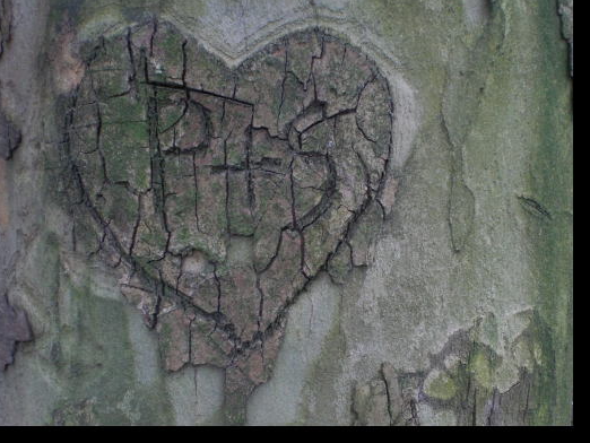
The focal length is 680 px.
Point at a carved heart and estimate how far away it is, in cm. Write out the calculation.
Location: (225, 179)
Opposite edges: (191, 362), (256, 53)
Apparent size = √((256 − 191)² + (362 − 53)²) = 316 px
Physical size ≈ 22.0 cm
Distance from the camera = focal length × physical size ÷ apparent size = 680 × 22.0 ÷ 316 = 47.3 cm
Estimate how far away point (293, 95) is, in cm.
47.3
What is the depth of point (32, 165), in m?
0.491
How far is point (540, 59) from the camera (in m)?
0.496
